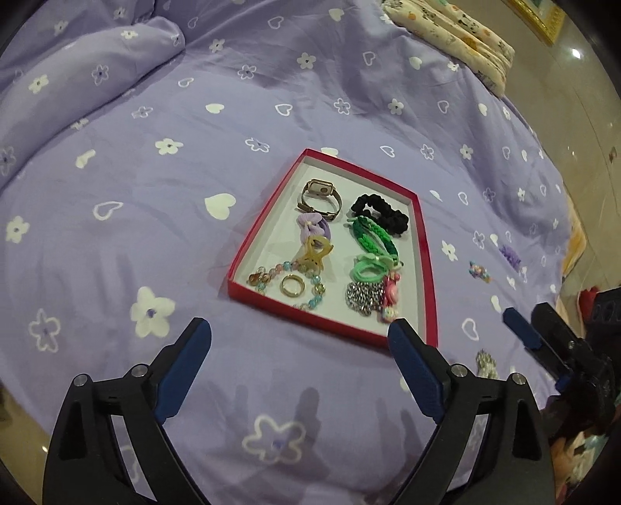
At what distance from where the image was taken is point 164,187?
0.819 ft

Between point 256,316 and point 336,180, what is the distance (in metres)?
0.276

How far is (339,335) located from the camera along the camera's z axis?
20.1 centimetres

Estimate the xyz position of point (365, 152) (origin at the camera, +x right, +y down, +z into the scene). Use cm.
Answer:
(13.5, -21.1, 44.5)

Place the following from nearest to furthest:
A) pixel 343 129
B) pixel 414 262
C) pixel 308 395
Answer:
pixel 308 395 → pixel 414 262 → pixel 343 129

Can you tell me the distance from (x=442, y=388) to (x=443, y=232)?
1.314 feet

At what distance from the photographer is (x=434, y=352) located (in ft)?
0.258

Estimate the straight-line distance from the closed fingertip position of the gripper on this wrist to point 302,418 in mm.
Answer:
80

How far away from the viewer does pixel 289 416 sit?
0.457 feet

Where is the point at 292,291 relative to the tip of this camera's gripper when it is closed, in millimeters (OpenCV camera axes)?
(-7, 0, 101)

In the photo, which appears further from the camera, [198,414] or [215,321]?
[215,321]

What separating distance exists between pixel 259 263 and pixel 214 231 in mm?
60

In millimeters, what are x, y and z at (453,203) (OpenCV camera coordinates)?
(351, -118, 458)

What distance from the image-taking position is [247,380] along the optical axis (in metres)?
0.153

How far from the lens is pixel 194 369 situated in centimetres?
8.8

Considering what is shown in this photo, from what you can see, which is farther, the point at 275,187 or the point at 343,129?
the point at 343,129

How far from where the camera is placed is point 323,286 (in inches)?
9.54

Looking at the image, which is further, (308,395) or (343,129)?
(343,129)

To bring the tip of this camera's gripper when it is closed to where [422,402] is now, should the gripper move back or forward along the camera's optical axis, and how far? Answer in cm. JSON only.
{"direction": "back", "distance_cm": 6.0}

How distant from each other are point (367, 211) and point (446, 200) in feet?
0.899

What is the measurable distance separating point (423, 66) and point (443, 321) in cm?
59.7

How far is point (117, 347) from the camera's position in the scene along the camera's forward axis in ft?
0.463

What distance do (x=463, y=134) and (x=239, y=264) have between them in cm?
66.3

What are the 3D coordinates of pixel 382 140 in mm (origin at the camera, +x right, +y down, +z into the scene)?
(187, -262, 477)

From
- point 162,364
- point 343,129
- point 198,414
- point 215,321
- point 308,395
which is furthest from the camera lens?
point 343,129

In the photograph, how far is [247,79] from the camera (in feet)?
1.410

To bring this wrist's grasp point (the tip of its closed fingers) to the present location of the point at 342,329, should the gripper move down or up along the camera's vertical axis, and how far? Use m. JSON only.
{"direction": "down", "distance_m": 0.028}
